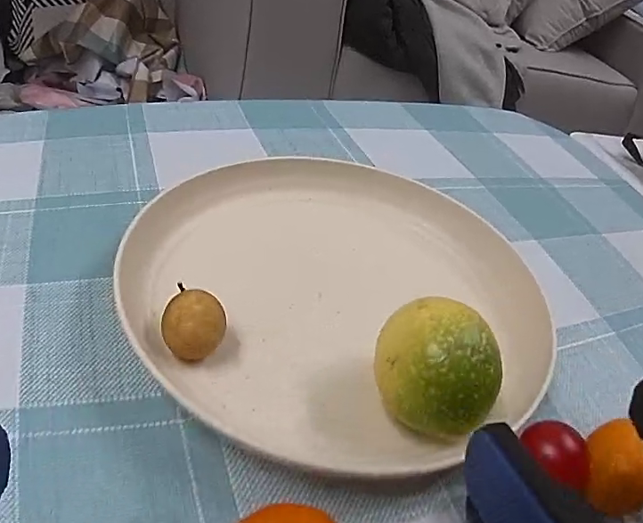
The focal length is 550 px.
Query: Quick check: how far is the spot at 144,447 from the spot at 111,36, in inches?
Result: ~59.0in
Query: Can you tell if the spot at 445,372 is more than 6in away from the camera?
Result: yes
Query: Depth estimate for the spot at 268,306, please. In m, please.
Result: Estimated at 0.277m.
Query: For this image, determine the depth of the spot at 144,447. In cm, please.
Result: 20.8cm or so.
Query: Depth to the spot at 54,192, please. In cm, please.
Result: Close to 33.3cm.
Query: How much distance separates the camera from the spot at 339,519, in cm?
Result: Somewhere near 20.0cm.
